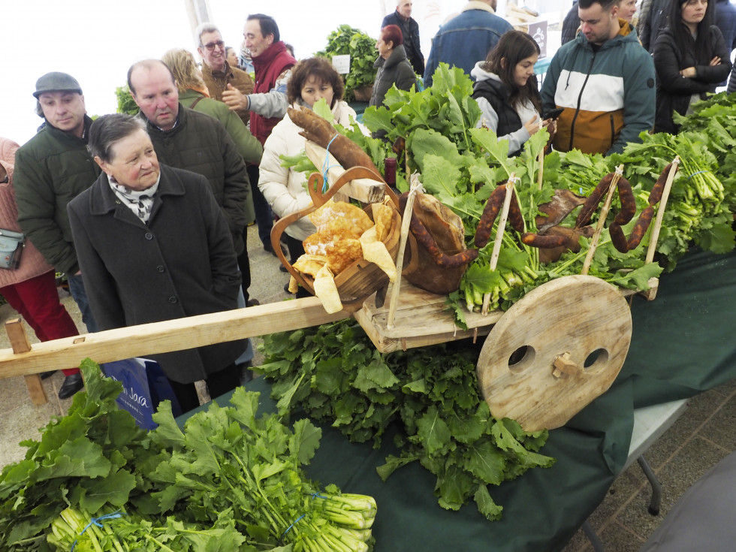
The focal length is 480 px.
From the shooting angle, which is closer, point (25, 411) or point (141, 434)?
point (141, 434)

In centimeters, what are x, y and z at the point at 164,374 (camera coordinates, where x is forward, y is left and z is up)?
(238, 101, -49)

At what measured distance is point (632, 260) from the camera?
1.82 m

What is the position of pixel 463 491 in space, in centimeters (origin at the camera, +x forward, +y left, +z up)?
(156, -31, -71)

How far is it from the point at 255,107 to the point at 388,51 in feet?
4.76

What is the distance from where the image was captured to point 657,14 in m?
4.85

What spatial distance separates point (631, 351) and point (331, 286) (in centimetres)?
166

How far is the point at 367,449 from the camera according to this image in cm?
180

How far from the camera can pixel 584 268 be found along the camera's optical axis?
1.65 m

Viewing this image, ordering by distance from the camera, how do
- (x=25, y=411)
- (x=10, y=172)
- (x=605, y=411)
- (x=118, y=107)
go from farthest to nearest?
(x=118, y=107) > (x=25, y=411) > (x=10, y=172) > (x=605, y=411)

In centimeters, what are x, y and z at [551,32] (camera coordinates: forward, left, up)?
(934, -361, 478)

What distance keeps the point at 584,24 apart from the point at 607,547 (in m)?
3.19

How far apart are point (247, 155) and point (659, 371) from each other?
10.1 ft

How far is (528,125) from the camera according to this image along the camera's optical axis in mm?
3096

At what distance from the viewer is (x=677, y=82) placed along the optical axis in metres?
4.13

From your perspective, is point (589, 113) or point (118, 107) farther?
point (118, 107)

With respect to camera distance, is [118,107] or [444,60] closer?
[444,60]

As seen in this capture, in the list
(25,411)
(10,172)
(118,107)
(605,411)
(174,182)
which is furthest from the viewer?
(118,107)

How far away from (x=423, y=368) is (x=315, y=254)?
62 cm

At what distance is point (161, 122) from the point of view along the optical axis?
9.22ft

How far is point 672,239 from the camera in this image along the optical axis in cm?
230

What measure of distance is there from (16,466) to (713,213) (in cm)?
309

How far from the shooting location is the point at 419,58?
6.31 m
